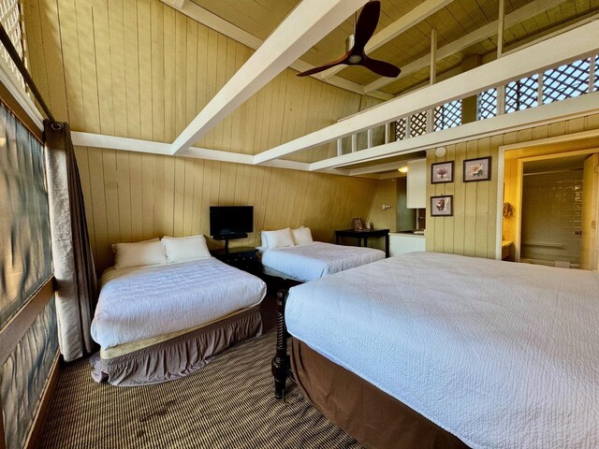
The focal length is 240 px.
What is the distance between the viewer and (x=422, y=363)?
94cm

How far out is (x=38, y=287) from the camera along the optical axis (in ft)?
4.98

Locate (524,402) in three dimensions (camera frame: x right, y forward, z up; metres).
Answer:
(0.69, 0.73, -0.54)

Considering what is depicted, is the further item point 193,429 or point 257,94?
point 257,94

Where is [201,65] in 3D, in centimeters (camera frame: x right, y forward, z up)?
(-112, 274, 181)

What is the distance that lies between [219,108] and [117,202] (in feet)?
6.62

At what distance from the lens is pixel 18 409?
1157 millimetres

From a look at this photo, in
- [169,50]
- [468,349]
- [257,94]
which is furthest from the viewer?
[257,94]

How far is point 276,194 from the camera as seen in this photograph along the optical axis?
4281 mm

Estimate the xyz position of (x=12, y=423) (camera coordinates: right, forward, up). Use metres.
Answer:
(-1.30, 1.08, -0.90)

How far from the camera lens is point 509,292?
4.74 feet

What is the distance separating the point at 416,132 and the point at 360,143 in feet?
3.25

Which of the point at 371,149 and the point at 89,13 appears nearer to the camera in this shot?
the point at 89,13

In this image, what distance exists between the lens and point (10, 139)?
4.25 feet

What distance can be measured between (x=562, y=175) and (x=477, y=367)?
19.1 ft

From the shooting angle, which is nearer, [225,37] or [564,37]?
[564,37]

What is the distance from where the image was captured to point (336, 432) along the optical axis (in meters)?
1.34

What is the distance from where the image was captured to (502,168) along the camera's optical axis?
3029 mm

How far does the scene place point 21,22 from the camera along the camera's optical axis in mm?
1842

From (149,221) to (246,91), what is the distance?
248 cm

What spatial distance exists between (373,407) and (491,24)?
413cm

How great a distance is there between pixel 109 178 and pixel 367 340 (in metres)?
3.21

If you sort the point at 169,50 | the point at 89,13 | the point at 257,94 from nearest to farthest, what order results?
1. the point at 89,13
2. the point at 169,50
3. the point at 257,94
